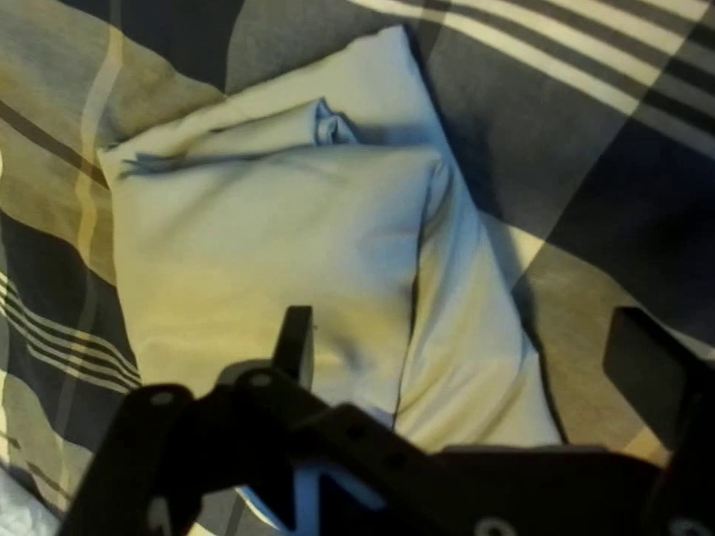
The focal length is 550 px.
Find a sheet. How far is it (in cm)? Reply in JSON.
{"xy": [267, 252], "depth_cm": 21.0}
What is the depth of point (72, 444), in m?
0.427
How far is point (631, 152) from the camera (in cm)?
18.9
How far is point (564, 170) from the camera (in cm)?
20.3
